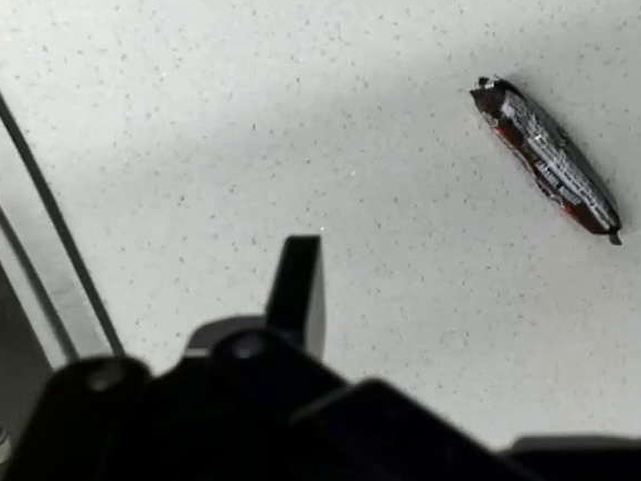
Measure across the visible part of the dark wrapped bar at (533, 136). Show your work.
Real size ~ 13.5 cm
Opposite edges: (486, 77), (618, 243)
Apparent size = sqrt((618 - 486)**2 + (243 - 77)**2) = 212 px
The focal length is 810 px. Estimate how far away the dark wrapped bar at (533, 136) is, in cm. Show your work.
Distance = focal length * real size / apparent size = 810 * 13.5 / 212 = 51.6 cm
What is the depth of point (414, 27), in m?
0.482
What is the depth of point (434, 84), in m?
0.493
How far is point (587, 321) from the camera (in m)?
0.556
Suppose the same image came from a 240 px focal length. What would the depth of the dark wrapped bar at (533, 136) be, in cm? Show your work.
Distance = focal length * real size / apparent size = 240 * 13.5 / 212 = 15.3 cm
